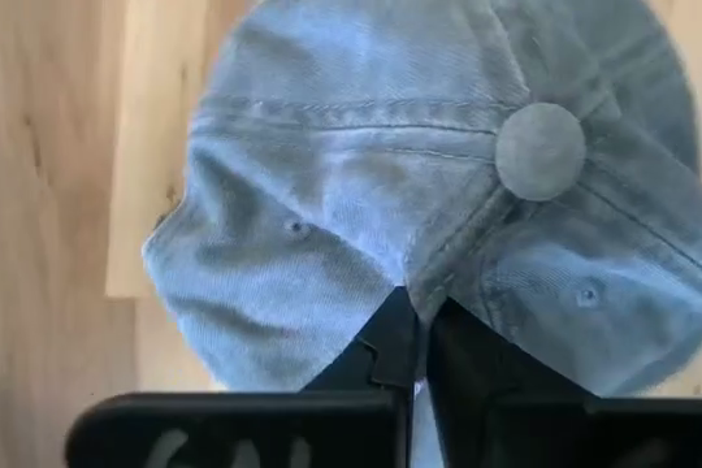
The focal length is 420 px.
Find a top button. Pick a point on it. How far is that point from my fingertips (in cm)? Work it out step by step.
Where the fingertips would meet: at (426, 311), depth: about 11.0 cm
Top button: at (538, 148), depth: about 10.9 cm
Ahead = object depth - fingertip depth = 10.9 - 11.0 = -0.1 cm
Right of the fingertips: about 2.9 cm
Down from the fingertips: about -4.2 cm
Total distance = sqrt(ahead^2 + right^2 + down^2) = sqrt((-0.1)^2 + 2.9^2 + (-4.2)^2) = 5.1 cm
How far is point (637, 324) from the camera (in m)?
0.120
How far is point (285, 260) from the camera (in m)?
0.123
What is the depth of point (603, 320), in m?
0.119
